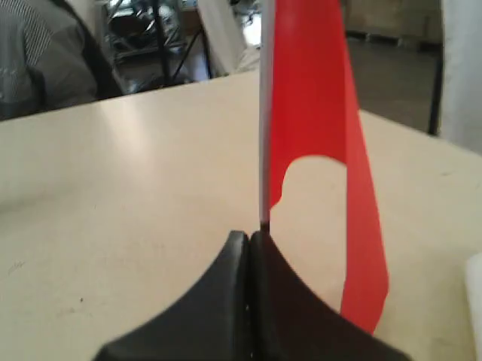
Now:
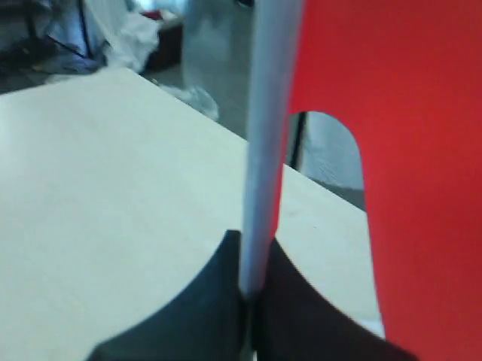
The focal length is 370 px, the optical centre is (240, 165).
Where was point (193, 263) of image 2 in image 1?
[333, 201]
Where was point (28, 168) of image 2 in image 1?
[181, 133]
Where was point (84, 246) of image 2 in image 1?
[231, 184]
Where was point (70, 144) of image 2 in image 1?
[213, 118]
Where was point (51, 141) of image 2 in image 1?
[197, 117]
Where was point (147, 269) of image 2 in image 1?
[289, 202]
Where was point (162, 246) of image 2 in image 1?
[301, 187]
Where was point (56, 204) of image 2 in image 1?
[205, 156]
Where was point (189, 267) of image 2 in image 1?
[329, 204]
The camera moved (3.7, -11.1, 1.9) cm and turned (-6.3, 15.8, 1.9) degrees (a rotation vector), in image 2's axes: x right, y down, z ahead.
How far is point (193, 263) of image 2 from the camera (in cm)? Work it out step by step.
Match in image 1: (333, 201)
Lens distortion: small
With the camera's turn undone = (333, 201) rotated by (6.3, -15.8, -1.9) degrees = (229, 158)
Disparity in y = 158 - 263 = -105 px
Pixels from centre = 158 - 165 = -7 px
Depth = (focal length · move down - pixels from centre · move ahead) / disparity = (370 · (-11.1) - (-7) · 1.9) / (-105) = (-4107 - (-13.3)) / (-105) = -4093.7 / (-105) = 39.0 cm
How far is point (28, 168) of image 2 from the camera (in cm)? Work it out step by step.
Match in image 1: (181, 133)
Lens distortion: small
With the camera's turn undone = (181, 133) rotated by (6.3, -15.8, -1.9) degrees = (65, 90)
Disparity in y = 90 - 168 = -78 px
Pixels from centre = 90 - 165 = -75 px
Depth = (focal length · move down - pixels from centre · move ahead) / disparity = (370 · (-11.1) - (-75) · 1.9) / (-78) = (-4107 - (-142.5)) / (-78) = -3964.5 / (-78) = 50.8 cm
